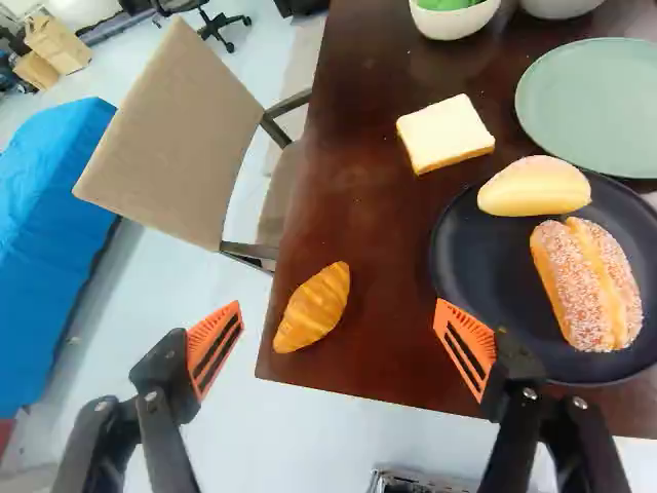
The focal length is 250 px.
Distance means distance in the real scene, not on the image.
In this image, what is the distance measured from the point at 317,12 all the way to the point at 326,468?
292.4cm

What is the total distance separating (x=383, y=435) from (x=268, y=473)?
0.498m

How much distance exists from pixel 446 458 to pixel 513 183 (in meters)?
0.971

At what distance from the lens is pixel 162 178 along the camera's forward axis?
0.512 meters

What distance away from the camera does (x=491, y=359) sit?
0.119 meters

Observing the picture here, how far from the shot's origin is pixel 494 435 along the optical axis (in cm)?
81.4

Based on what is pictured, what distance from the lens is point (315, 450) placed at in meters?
0.949

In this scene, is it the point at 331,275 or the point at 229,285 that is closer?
the point at 331,275

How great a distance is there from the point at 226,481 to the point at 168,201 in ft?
3.822

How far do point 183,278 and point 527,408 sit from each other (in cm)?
165.7

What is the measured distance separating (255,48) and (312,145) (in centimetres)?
235.8

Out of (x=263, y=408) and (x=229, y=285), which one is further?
(x=229, y=285)

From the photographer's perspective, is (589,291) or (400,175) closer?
(589,291)

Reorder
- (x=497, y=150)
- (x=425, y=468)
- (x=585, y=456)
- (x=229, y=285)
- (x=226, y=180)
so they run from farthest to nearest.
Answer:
(x=229, y=285), (x=425, y=468), (x=226, y=180), (x=497, y=150), (x=585, y=456)

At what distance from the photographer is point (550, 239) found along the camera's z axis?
255 mm

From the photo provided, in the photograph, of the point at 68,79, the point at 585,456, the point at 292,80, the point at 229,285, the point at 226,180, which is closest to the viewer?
the point at 585,456

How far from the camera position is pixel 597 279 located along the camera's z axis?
0.220 meters

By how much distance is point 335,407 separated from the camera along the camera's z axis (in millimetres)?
978

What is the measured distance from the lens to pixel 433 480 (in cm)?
82.0

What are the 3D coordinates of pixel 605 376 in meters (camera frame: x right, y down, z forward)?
(0.258, 0.116, 0.229)

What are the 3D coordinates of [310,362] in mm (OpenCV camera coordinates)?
(-38, 140, 327)

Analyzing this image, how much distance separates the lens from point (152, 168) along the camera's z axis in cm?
49.6

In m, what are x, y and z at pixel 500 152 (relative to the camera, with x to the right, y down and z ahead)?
(0.235, -0.151, 0.354)
